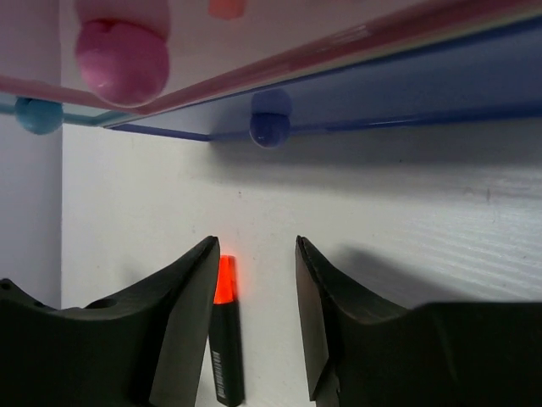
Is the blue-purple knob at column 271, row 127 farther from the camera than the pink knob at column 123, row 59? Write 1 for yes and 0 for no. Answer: 1
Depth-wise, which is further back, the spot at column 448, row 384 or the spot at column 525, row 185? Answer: the spot at column 525, row 185
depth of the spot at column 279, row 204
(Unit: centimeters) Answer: 21 cm
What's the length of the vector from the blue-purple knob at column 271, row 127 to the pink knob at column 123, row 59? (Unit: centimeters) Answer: 9 cm
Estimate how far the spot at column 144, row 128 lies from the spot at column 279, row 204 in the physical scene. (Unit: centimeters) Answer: 10 cm
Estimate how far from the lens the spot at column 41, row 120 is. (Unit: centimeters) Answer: 15 cm
